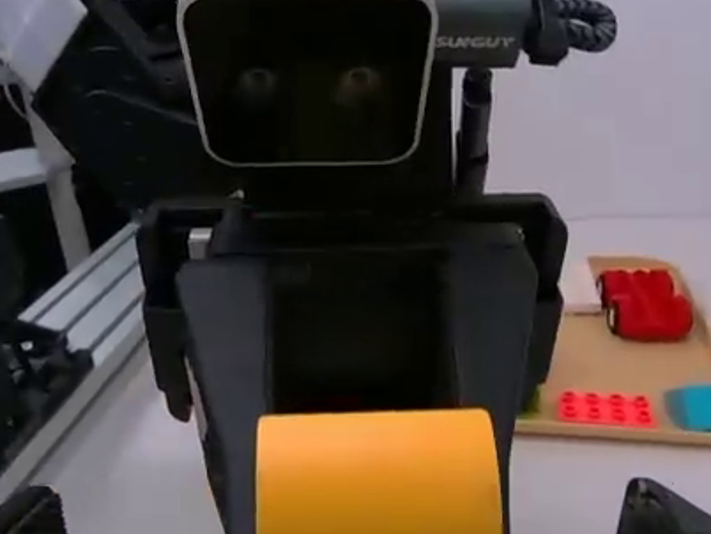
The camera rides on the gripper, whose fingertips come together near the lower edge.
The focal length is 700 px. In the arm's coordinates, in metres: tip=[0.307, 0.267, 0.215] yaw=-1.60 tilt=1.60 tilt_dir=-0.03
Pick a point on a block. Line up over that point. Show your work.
Block: at (381, 526)
Where the gripper would land: below the image
Error right in the image: about 0.005 m
Error up in the image: about -0.008 m, after correcting for the viewing angle (in raw pixels, the point is above the landing spot)
Image right, in the arm's axes = (cos(yaw), sin(yaw)) = (cos(-1.60), sin(-1.60)) = (-0.029, -1.000)
Image up, in the arm's axes = (-sin(yaw), cos(yaw)) = (1.000, -0.029)
Move = error right * image right + error up * image up = 0.005 * (-0.029, -1.000) + (-0.008) * (1.000, -0.029) = (-0.008, -0.005) m
Target = tip + move = (0.307, 0.267) + (-0.008, -0.005) = (0.299, 0.262) m
Distance to move = sqrt((-0.008)^2 + (-0.005)^2) = 0.009 m
Lined up already (within 0.02 m)? 0.009 < 0.02, so yes
